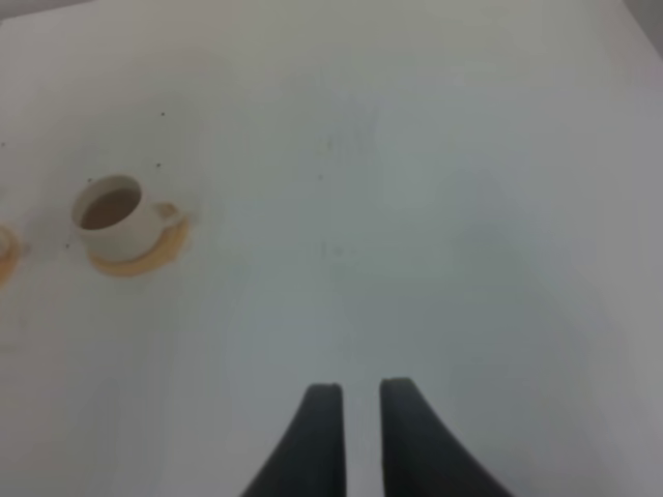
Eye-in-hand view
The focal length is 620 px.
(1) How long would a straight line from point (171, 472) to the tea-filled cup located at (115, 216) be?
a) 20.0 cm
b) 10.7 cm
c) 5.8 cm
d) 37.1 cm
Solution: a
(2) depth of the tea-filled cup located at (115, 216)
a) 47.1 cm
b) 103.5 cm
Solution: a
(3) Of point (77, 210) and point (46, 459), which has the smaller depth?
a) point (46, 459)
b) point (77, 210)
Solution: a
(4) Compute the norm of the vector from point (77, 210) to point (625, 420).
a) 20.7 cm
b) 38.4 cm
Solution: b
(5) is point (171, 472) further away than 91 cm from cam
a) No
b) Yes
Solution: a
